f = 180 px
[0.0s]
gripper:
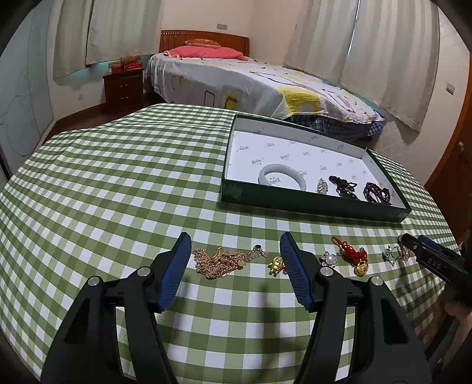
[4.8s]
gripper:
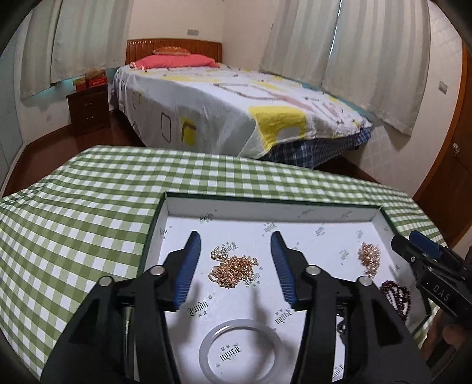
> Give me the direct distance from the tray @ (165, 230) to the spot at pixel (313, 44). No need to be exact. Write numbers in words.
Seventy-four inches.
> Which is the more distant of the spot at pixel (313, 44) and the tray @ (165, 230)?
The spot at pixel (313, 44).
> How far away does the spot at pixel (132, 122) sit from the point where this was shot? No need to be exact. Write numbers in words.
Forty-one inches.
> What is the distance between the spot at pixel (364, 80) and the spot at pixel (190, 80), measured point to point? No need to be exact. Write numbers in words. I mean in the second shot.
Fifty-four inches.
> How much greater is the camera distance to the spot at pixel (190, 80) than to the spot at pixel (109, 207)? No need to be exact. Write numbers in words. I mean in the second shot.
Fifteen inches.
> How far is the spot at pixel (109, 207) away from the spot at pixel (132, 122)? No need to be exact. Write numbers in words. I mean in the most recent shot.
Forty-four inches.
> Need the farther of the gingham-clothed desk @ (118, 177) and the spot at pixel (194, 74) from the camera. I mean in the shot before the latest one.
The spot at pixel (194, 74).
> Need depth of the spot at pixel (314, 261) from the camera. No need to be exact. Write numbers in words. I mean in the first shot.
Three inches.
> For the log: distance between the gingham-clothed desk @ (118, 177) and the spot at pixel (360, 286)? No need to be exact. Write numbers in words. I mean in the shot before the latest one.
Eleven inches.
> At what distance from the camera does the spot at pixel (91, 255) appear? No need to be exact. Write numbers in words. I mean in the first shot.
Five inches.
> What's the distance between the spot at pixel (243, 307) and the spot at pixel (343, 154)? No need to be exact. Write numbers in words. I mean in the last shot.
Sixty-nine inches.
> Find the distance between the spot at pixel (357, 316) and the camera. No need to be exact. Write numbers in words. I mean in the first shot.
Two inches.
